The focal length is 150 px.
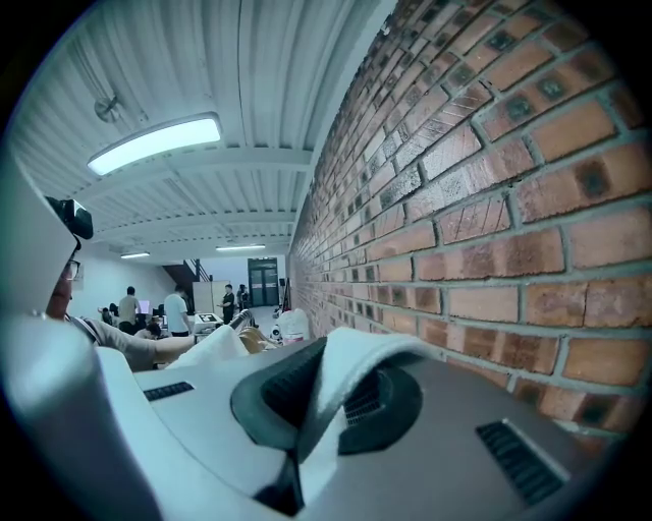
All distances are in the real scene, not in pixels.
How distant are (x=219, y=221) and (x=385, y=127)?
2974 mm

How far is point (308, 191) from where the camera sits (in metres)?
1.310

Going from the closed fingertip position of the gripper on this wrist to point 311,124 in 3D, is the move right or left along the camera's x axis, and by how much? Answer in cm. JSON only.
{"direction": "left", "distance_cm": 13.9}

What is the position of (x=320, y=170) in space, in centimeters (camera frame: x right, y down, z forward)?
(-5.3, -59.7, 91.2)

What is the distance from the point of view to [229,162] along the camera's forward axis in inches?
44.09

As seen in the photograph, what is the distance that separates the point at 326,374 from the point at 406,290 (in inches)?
11.26

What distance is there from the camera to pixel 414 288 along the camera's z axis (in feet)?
0.960

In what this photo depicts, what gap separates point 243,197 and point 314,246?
1.675 meters

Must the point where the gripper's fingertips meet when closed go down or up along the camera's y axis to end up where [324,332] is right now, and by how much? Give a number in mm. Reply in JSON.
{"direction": "down", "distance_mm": 410}

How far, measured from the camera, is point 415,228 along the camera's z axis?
0.928 ft

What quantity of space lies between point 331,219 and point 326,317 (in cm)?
58.7

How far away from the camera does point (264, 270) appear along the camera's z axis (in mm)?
5384

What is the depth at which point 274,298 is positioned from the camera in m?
5.459

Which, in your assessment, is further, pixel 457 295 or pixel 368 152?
pixel 368 152

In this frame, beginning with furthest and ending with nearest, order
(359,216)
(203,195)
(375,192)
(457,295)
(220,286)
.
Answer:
(220,286)
(203,195)
(359,216)
(375,192)
(457,295)

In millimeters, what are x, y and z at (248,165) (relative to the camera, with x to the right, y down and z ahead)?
(-745, -903, 1200)

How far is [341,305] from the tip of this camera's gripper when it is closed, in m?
0.594

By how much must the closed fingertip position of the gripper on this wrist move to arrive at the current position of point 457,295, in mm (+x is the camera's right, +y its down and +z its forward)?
(211, -1, 94)

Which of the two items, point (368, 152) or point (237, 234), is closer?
point (368, 152)

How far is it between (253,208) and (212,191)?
740 millimetres

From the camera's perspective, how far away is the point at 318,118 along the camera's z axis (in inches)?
38.71

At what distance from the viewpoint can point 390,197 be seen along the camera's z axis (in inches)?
13.48

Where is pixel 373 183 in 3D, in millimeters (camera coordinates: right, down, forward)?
(126, -224, 401)

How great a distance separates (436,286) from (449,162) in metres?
0.213

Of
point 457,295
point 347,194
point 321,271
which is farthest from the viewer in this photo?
point 321,271

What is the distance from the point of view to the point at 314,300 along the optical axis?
126.1cm
